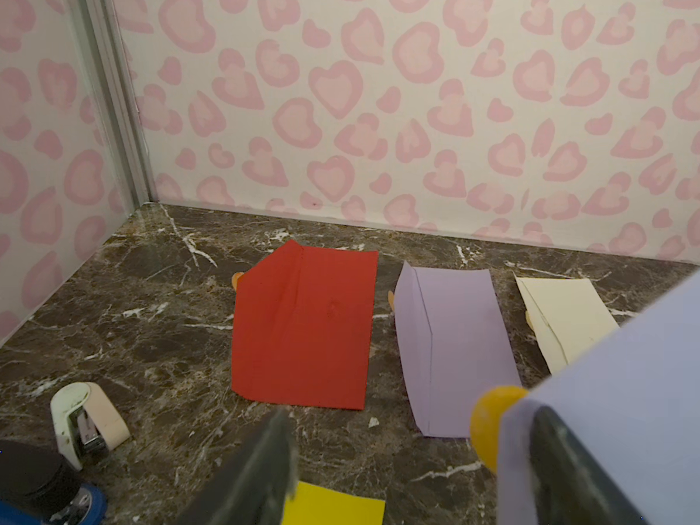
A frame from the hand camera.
**Robot, how far are your fingertips from the yellow envelope seen at [333, 521]?**
279 mm.

